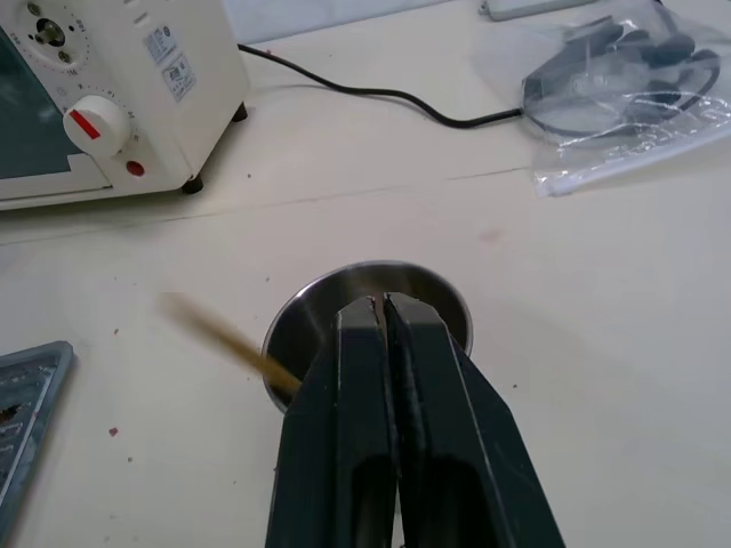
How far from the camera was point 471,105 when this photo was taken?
39.4 centimetres

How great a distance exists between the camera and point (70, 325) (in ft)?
1.01

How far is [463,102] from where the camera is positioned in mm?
401

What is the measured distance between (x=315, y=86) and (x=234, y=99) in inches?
3.87

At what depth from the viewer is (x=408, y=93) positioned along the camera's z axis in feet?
1.41

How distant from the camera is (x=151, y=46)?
31.4 centimetres

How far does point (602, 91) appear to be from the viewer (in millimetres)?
339

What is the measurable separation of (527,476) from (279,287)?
0.24 metres

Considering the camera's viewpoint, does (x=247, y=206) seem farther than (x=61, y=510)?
Yes

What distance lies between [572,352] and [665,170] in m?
0.16

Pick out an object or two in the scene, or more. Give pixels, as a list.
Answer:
- cup [298, 323]

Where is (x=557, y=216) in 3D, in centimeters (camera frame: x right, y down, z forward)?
(12.6, -3.7, 28.2)

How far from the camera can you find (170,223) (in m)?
0.36

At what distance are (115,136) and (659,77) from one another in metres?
0.39

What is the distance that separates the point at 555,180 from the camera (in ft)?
1.00

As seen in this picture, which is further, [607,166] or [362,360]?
[607,166]

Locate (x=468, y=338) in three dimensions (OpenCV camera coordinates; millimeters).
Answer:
(40, 23, 163)
